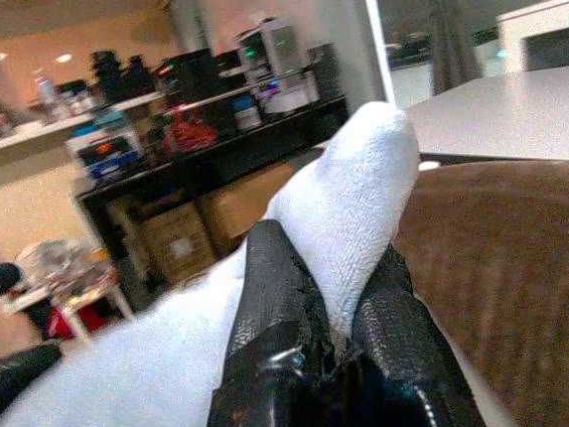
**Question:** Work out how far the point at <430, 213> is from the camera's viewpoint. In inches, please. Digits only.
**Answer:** 22.9

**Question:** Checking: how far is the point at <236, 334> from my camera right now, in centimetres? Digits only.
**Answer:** 6.5

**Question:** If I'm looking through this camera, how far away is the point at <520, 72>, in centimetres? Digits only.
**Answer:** 115.3

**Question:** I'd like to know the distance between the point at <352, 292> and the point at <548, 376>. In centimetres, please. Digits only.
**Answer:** 47.4

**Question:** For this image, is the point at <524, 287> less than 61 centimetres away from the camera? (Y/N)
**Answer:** Y.

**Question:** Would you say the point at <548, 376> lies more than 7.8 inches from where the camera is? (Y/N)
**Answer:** Y.

